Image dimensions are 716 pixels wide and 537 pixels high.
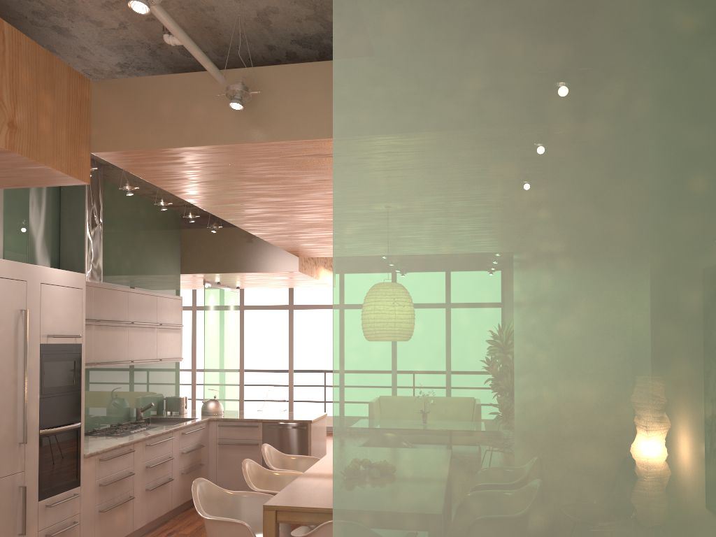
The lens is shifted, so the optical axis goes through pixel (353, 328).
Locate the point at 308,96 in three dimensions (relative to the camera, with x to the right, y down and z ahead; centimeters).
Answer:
(-23, -119, 317)

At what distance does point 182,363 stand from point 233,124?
9894 millimetres

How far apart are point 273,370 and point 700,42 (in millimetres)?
10803

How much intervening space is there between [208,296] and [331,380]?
3.88m

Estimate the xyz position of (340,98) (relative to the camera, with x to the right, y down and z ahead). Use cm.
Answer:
(-4, -76, 206)

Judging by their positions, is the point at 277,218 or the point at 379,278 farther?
the point at 277,218

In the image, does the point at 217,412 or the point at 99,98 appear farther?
the point at 217,412

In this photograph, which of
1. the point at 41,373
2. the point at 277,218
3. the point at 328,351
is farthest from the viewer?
the point at 328,351

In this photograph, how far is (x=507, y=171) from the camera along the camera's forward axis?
1.95 metres

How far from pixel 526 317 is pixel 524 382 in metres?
0.20

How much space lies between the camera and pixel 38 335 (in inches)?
166

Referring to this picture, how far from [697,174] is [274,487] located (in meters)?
3.84

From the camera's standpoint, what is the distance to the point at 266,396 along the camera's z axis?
12210 mm

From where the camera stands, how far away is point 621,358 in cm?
188

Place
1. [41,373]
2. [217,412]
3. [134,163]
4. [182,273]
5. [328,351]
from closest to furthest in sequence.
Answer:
[134,163]
[41,373]
[217,412]
[182,273]
[328,351]

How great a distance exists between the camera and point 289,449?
22.3ft

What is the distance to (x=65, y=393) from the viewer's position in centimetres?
450

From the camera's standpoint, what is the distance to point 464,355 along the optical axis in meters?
1.96

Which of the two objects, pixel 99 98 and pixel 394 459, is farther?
pixel 99 98

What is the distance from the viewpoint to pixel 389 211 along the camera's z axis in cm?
202

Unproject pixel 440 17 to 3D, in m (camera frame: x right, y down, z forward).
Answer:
(0.28, -1.01, 2.00)

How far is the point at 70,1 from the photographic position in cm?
298

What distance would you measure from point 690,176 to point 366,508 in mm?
1434
